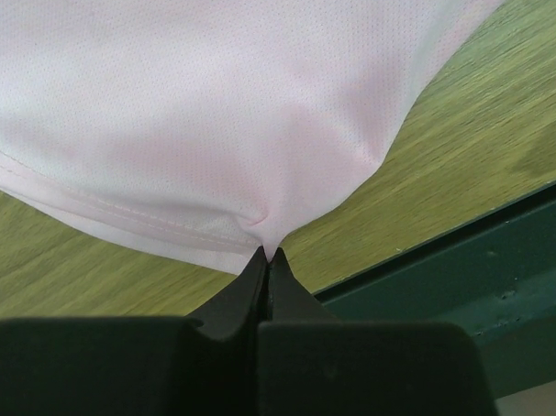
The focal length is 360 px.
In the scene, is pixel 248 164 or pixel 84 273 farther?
pixel 84 273

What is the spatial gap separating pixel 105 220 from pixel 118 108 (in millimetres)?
56

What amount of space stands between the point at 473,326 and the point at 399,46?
0.511 ft

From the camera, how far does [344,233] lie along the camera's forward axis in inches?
6.76

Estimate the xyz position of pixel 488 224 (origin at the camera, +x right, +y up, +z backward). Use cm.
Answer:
(10.0, -0.8, -16.7)

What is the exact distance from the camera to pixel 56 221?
0.17 m

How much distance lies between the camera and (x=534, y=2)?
4.90 inches

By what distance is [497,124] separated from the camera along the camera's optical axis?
145 millimetres

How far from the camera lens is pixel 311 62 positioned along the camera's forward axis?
133 millimetres

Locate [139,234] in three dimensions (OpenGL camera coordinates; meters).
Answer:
(-0.066, -0.013, -0.174)

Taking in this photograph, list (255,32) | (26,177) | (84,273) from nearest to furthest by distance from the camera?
(255,32)
(26,177)
(84,273)

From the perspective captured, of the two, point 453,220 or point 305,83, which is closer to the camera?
point 305,83

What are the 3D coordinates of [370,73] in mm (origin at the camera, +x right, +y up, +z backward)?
(34, 50, -132)

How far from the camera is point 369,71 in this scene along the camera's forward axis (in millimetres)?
131

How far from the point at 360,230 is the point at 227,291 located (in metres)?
0.09

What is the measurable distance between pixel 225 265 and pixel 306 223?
47mm

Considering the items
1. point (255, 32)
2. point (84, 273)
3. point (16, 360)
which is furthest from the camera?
point (84, 273)

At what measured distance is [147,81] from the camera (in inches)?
5.46

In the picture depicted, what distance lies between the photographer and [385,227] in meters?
0.17

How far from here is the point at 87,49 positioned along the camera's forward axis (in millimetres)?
136

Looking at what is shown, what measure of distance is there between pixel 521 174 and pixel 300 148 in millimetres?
99

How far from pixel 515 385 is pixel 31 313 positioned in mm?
290

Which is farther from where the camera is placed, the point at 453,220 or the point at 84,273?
the point at 84,273
